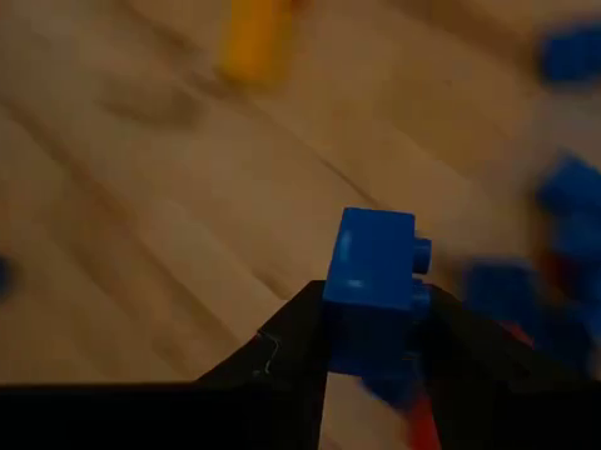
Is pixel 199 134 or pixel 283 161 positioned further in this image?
pixel 199 134

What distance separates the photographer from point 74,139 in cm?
34.5

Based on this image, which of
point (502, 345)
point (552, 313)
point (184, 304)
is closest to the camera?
point (502, 345)

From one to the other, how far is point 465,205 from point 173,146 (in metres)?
0.215

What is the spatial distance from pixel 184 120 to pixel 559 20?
265 mm

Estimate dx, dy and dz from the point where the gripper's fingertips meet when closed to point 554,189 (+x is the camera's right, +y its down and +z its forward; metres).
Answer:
(0.115, -0.038, 0.097)

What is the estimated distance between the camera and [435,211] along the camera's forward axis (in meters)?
0.255

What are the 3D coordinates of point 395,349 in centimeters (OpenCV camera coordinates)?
(2.2, 2.9, 9.4)

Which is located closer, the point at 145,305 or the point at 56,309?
the point at 145,305

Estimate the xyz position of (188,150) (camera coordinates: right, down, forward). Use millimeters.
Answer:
(-83, -56, 312)

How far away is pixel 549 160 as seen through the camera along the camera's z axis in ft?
0.777

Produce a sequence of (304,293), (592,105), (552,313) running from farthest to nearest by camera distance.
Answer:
(592,105), (552,313), (304,293)

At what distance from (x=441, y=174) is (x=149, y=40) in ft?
0.820

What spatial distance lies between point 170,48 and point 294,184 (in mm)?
152

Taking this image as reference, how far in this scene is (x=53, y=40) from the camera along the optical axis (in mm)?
361

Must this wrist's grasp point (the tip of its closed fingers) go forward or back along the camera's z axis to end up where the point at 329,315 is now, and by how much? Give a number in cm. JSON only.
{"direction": "back", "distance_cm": 1.8}

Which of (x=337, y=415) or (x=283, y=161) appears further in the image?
(x=283, y=161)

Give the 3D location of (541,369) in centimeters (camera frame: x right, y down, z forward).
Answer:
(3.7, 2.2, 5.9)

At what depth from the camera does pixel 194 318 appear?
0.298 m

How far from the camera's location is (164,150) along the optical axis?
0.318m

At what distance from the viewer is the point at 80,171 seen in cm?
34.0

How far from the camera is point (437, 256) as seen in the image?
0.826 ft

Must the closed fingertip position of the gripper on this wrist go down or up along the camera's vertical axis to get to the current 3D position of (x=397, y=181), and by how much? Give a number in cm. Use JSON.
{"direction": "up", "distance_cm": 4.7}

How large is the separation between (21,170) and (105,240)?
0.344 feet

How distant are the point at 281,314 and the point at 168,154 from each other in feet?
0.862

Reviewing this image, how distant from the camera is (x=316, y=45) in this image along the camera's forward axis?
0.950 feet

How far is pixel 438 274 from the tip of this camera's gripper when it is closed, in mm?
159
